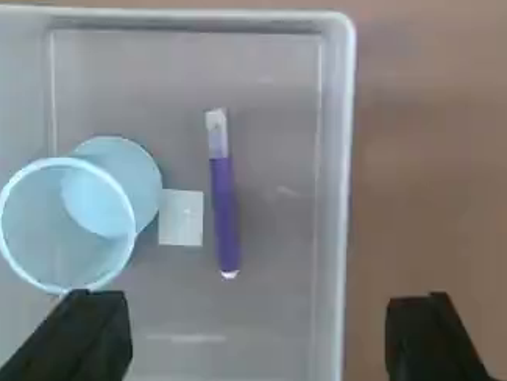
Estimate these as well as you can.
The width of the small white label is 3.4 centimetres.
